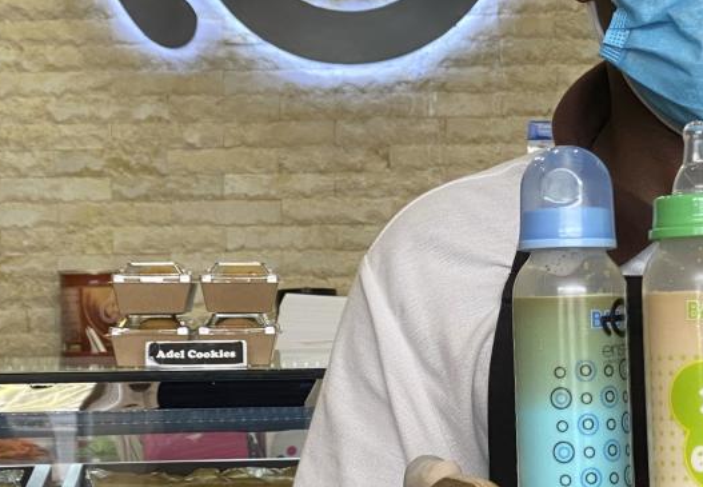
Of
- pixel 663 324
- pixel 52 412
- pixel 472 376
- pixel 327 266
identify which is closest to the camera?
pixel 663 324

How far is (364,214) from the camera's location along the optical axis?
212 inches

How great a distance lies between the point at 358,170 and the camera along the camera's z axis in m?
5.39

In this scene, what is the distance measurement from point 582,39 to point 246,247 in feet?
4.29

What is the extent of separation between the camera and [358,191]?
5.39m

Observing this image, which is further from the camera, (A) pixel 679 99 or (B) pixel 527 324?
(A) pixel 679 99

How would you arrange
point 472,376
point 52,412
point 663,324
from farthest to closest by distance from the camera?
point 52,412 > point 472,376 > point 663,324

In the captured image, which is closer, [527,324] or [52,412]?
[527,324]

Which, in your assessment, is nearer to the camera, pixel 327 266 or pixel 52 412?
pixel 52 412

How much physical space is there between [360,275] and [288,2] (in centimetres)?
419

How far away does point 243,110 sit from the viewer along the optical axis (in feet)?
17.7

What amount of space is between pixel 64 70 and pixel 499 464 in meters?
4.44

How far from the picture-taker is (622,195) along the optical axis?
1246mm

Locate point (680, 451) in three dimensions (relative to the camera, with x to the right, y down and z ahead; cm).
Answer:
(19, 12, 93)

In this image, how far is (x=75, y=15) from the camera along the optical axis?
17.8 feet

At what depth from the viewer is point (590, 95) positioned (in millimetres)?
1322

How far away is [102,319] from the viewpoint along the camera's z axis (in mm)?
5287

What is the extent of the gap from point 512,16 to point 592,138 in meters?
4.10

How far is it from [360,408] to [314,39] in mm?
4246

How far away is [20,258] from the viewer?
5433 mm

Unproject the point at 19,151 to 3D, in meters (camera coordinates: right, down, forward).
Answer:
(-1.09, -0.30, 5.43)

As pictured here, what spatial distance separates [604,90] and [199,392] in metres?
0.91

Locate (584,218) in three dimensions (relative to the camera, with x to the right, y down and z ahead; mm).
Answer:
(138, -15, 957)
